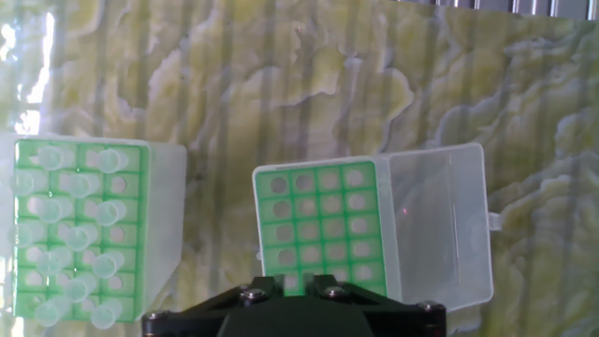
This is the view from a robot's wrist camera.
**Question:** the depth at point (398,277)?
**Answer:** Its depth is about 299 mm.

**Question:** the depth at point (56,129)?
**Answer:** Its depth is about 408 mm.

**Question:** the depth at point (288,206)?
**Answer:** Its depth is about 287 mm.

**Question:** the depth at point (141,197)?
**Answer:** Its depth is about 282 mm.

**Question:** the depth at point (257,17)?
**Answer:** Its depth is about 410 mm.

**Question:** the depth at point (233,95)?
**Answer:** Its depth is about 414 mm.

